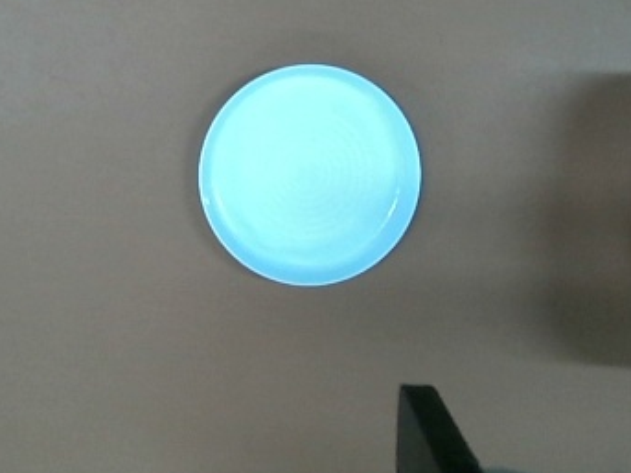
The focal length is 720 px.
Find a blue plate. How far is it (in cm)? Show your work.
Position in the image: (309, 170)
Edge pixels: (231, 97), (387, 253)
Apparent size = √((387 - 231)² + (253 - 97)²) = 221 px
Actual size ≈ 18.7 cm
Distance = focal length · actual size / apparent size = 720 · 18.7 / 221 = 60.9 cm
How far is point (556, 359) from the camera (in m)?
0.628
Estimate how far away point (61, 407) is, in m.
0.627
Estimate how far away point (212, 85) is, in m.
0.612
